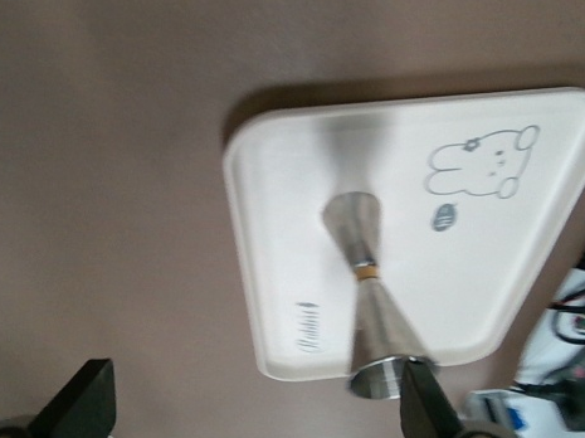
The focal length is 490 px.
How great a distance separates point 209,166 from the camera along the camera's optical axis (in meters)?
0.287

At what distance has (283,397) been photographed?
53.1 cm

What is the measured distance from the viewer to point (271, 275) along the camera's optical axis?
365 millimetres

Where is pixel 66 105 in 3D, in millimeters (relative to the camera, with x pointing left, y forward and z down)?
(117, 248, -59)

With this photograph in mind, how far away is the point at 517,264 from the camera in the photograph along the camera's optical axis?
38.1cm

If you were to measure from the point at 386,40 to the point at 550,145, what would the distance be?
0.130 metres

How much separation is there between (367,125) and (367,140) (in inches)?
0.41

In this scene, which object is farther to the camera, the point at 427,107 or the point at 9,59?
the point at 427,107

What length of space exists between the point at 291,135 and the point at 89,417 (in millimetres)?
180

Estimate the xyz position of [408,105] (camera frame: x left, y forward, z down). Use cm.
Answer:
(-6.2, 26.0, -6.1)

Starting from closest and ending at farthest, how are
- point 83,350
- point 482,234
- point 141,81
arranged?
point 141,81 → point 482,234 → point 83,350

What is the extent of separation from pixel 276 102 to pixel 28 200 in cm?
16.4

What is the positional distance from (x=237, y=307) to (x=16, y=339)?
0.615 feet

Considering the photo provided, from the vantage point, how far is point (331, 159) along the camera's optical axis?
288 millimetres

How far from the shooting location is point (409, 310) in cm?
41.9

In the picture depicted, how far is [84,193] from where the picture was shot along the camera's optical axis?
293 mm

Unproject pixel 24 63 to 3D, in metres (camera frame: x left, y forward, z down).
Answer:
(0.129, 0.230, -0.075)

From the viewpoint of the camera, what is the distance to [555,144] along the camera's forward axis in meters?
0.293

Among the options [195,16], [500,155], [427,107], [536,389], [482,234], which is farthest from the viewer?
[536,389]

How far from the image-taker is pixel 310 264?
360mm

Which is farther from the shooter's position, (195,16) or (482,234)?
(482,234)

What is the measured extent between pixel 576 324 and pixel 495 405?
0.455 feet
